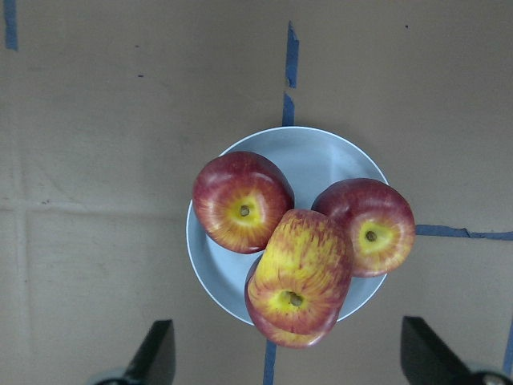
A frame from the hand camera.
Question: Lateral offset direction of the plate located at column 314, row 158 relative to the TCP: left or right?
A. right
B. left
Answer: A

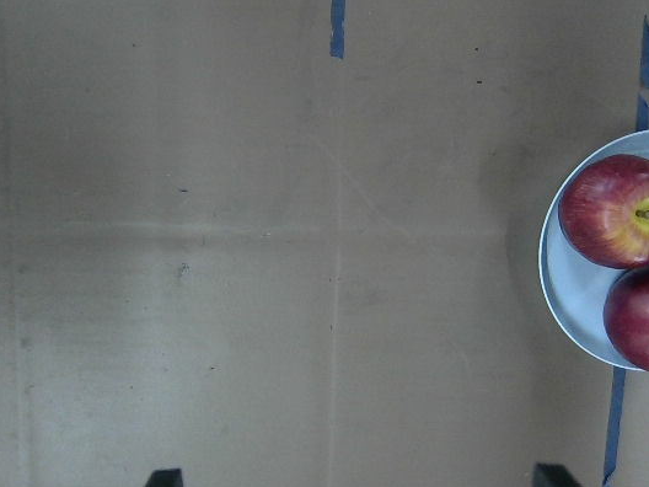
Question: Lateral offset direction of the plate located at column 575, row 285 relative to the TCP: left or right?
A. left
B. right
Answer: B

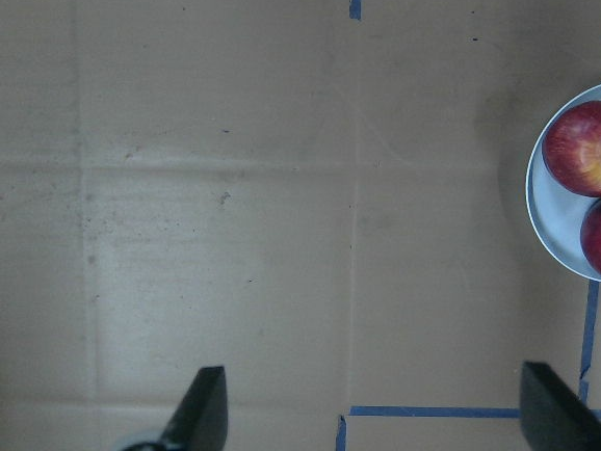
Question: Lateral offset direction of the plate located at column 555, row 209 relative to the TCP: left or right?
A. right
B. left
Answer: A

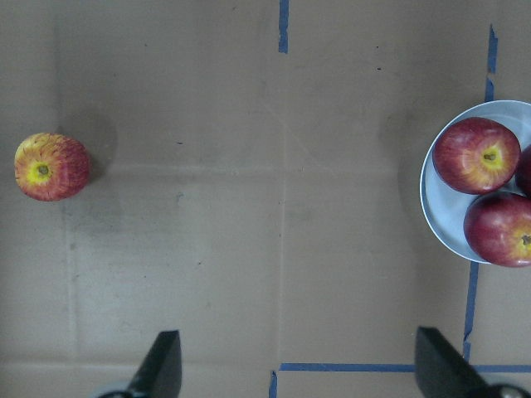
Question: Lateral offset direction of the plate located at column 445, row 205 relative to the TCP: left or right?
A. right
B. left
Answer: A

